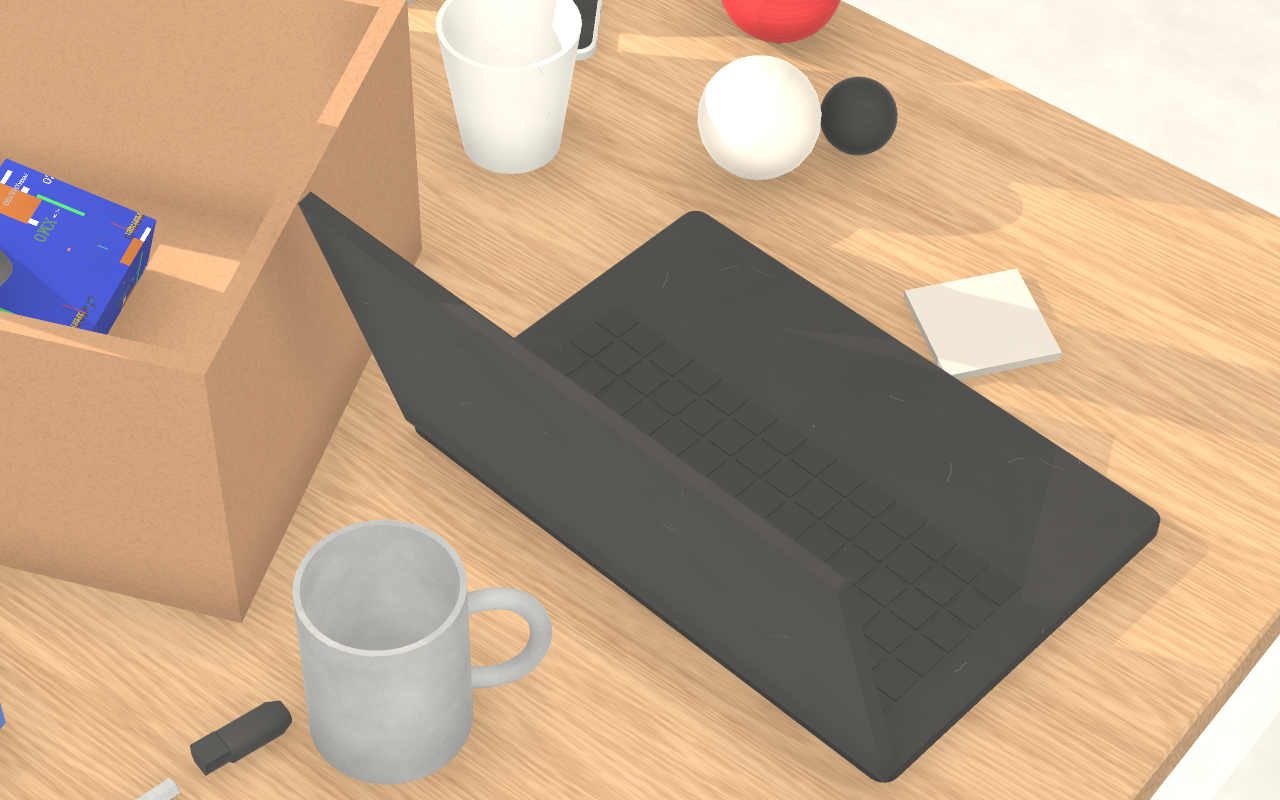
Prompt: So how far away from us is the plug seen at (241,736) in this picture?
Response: 1.20 meters.

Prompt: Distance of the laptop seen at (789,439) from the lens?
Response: 1.32 meters.

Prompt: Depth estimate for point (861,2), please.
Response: 2.96 meters.

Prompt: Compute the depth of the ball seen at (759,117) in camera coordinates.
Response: 1.42 meters.

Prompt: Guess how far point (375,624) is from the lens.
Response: 1.23 meters.

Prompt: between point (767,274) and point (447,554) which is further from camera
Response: Point (767,274).

